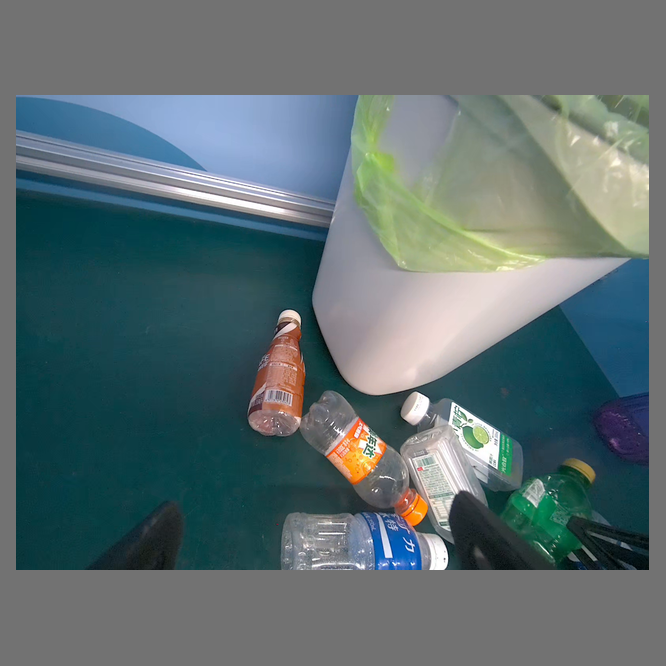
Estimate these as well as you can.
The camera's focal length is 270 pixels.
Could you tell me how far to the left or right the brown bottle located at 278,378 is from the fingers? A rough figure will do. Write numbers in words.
Left: thirty-one millimetres

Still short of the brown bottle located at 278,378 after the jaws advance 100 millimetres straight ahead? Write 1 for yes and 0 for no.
1

